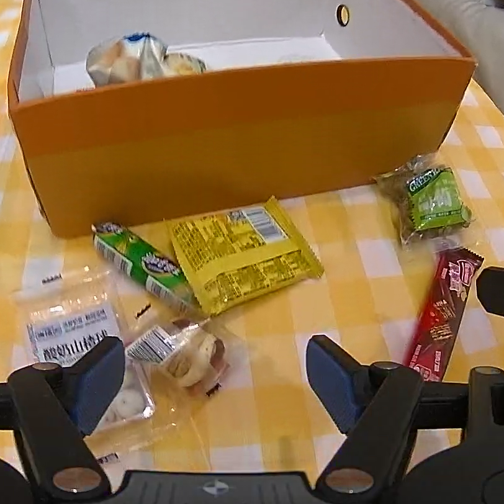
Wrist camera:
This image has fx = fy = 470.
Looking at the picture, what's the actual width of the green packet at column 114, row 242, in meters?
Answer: Looks like 0.023 meters.
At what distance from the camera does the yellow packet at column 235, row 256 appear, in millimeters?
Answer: The camera is 274 millimeters from the yellow packet at column 235, row 256.
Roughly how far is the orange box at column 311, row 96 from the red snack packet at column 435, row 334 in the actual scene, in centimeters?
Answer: Looks like 15.9 centimeters.
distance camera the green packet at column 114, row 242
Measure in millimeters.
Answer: That's 278 millimeters.
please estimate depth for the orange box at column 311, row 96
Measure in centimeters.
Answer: That's 25.2 centimeters.
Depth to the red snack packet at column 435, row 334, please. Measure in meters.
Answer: The camera is 0.252 meters from the red snack packet at column 435, row 334.
